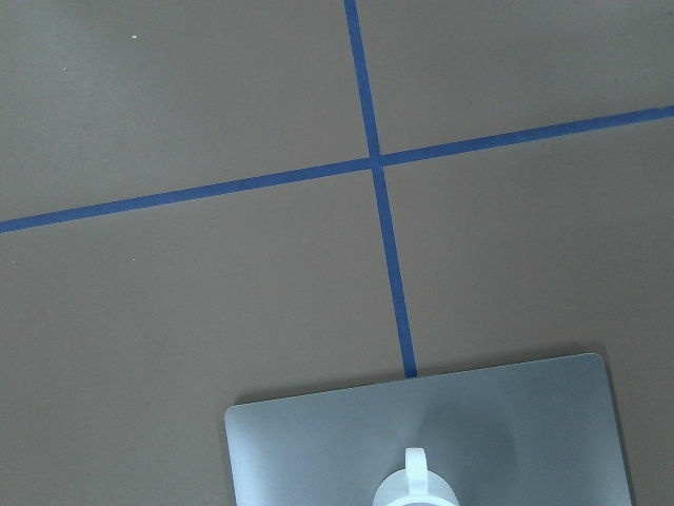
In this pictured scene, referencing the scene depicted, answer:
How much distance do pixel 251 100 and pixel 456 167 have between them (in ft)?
0.608

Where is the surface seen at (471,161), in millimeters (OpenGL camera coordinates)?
(111, 78, -408)

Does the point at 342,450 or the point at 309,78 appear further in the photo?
the point at 309,78

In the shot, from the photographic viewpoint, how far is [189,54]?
433mm

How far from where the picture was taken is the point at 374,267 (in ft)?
1.342

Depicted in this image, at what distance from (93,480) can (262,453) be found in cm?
15.1

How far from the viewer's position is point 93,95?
438 millimetres

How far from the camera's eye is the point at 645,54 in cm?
40.1

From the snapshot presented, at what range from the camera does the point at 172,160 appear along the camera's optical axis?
16.87 inches

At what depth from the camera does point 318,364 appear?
408 mm

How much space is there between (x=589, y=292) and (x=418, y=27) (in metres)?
0.262

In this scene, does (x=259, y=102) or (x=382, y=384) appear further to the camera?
(x=259, y=102)

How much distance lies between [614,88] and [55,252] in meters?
0.496

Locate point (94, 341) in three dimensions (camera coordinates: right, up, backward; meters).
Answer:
(-0.210, -0.074, -0.423)

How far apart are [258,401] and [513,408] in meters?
0.206

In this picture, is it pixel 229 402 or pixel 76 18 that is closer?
pixel 229 402

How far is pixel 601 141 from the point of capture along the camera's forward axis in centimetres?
40.0

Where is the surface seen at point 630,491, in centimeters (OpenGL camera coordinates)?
(23.0, -18.5, -38.2)

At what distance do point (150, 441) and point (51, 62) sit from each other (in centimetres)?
34.9

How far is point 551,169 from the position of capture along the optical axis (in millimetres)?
402

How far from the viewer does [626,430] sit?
0.385 metres
